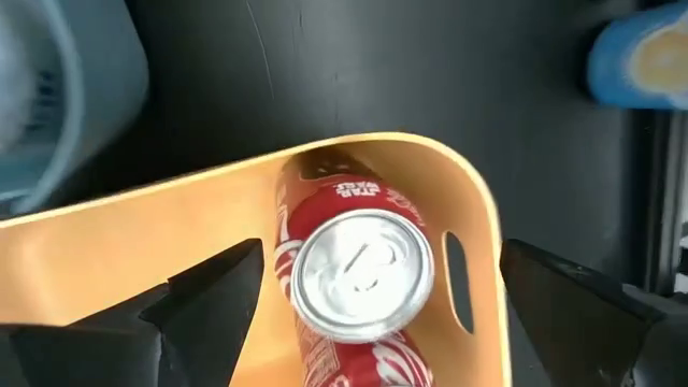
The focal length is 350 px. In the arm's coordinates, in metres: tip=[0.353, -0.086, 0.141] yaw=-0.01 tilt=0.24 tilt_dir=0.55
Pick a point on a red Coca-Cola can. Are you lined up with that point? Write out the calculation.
Red Coca-Cola can: pixel (355, 264)
Where the gripper would land: (370, 240)
Offset right in the picture: about -0.006 m
Offset up in the picture: about -0.008 m
Picture right, in the arm's axes = (cos(yaw), sin(yaw)) = (cos(-0.01), sin(-0.01)) = (1.000, -0.010)
Picture up, in the arm's axes = (-sin(yaw), cos(yaw)) = (0.010, 1.000)
Move = offset right * picture right + offset up * picture up = -0.006 * (1.000, -0.010) + (-0.008) * (0.010, 1.000) = (-0.006, -0.008) m
Goal = tip + move = (0.353, -0.086) + (-0.006, -0.008) = (0.347, -0.094) m
Length of the move = sqrt((-0.006)^2 + (-0.008)^2) = 0.010 m
Lined up (within 0.02 m)? 0.010 < 0.02, so yes
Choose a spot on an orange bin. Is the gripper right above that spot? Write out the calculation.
Orange bin: pixel (91, 252)
Where the gripper would land: (370, 240)
Offset right in the picture: about -0.152 m
Offset up in the picture: about -0.043 m
Picture right, in the arm's axes = (cos(yaw), sin(yaw)) = (cos(-0.01), sin(-0.01)) = (1.000, -0.010)
Picture up, in the arm's axes = (-sin(yaw), cos(yaw)) = (0.010, 1.000)
Move = offset right * picture right + offset up * picture up = -0.152 * (1.000, -0.010) + (-0.043) * (0.010, 1.000) = (-0.152, -0.041) m
Goal = tip + move = (0.353, -0.086) + (-0.152, -0.041) = (0.201, -0.127) m
Length of the move = sqrt((-0.152)^2 + (-0.041)^2) = 0.157 m
Lined up (within 0.02 m)? 0.157 >= 0.02, so no
